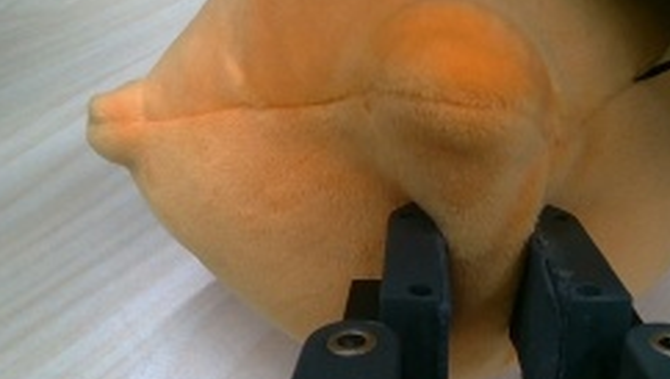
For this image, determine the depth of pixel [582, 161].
About 0.099 m
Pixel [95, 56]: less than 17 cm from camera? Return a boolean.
False
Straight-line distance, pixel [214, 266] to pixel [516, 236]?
About 0.062 m
